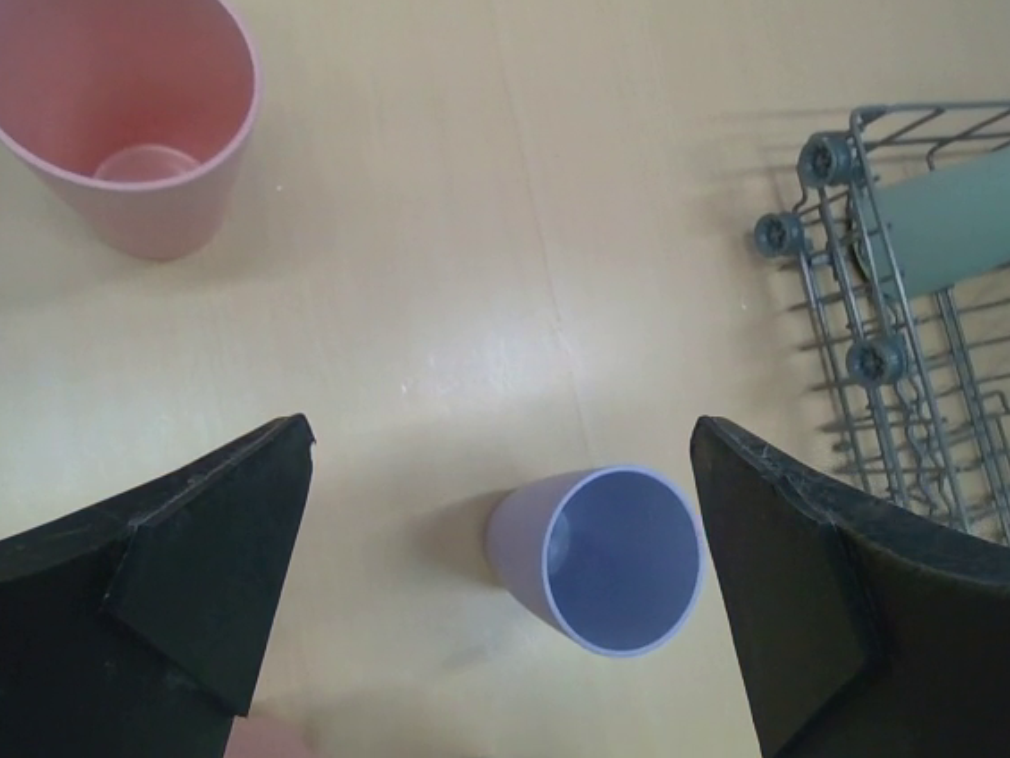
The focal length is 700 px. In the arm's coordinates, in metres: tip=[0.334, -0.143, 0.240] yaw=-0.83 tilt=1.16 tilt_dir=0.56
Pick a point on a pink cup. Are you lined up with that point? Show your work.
Pink cup: pixel (108, 67)
Where the gripper would land if it went straight down: (348, 482)
Offset right in the image ≈ -0.112 m
Offset up in the image ≈ 0.154 m
Image right, in the arm's axes = (cos(yaw), sin(yaw)) = (cos(-0.83), sin(-0.83)) = (0.675, -0.738)
Image up, in the arm's axes = (-sin(yaw), cos(yaw)) = (0.738, 0.675)
Move = offset right × image right + offset up × image up = -0.112 × (0.675, -0.738) + 0.154 × (0.738, 0.675) = (0.038, 0.187) m
New position = tip + move = (0.334, -0.143) + (0.038, 0.187) = (0.372, 0.044) m
Length of the move = √(0.038² + 0.187²) = 0.191 m
Lined up (within 0.02 m)? 0.191 ≥ 0.02, so no
